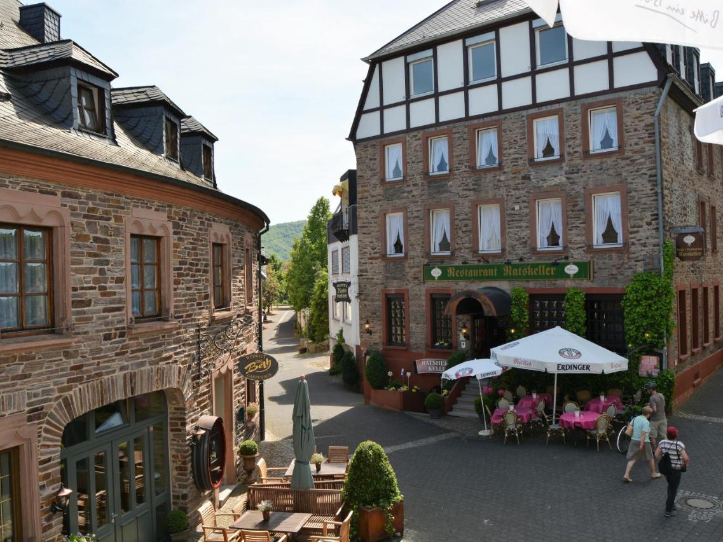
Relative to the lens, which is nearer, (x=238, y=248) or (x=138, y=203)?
(x=138, y=203)

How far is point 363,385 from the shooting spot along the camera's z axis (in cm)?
2356

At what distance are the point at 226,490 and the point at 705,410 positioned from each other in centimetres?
1342

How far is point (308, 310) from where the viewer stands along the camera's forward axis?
5771 cm

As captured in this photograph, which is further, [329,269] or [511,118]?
[329,269]

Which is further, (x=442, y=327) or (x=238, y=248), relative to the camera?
(x=442, y=327)

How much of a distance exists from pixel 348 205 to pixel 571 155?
1184 cm

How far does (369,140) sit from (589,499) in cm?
1487

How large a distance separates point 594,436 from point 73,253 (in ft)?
41.1

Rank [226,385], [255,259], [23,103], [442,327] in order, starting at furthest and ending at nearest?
[442,327] → [255,259] → [226,385] → [23,103]

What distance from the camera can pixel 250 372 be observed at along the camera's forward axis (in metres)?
12.2

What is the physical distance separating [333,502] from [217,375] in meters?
3.83

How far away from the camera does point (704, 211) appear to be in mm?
20692

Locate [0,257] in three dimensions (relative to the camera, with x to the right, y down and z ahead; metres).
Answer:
(-4.44, -0.16, 7.31)

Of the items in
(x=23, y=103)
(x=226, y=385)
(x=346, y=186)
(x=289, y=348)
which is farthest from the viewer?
(x=289, y=348)

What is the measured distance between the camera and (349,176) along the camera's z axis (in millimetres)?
26546

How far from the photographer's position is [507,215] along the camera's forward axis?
19.2 m

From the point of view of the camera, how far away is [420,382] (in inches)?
835

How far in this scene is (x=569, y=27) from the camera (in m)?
3.82

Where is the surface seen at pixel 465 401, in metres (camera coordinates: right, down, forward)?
(3.35, 4.19, 19.16)

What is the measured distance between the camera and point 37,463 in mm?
7645

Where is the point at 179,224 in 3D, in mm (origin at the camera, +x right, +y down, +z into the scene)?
(-3293, -837, 10737)

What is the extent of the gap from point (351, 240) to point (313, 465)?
15088mm
